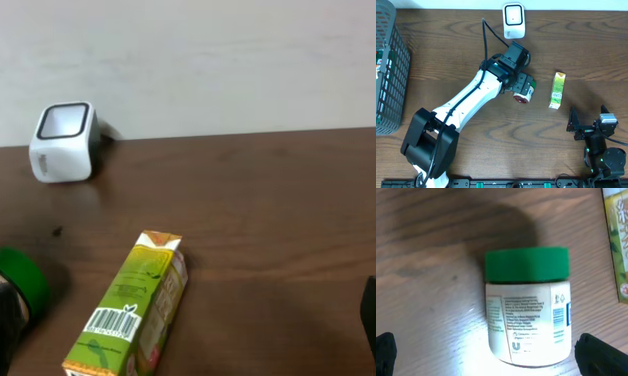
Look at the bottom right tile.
What side-to-side motion aligns the claw with the jar at [527, 316]? Measure in cm. A rough figure will do.
Answer:
3 cm to the right.
In the direction the gripper is pointing, how far off is the small barcode at [560, 313]? Measure in cm. A rough figure will do.
Answer:
Roughly 4 cm.
Does the hand's line of travel pass the small barcode at [560, 313] at a distance of 2.4 cm or less? True or false?
Answer:
False.
After a 5 cm push forward along its pointing axis, is the end effector still shy of the jar at [527, 316]? True or false?
Answer:
False.
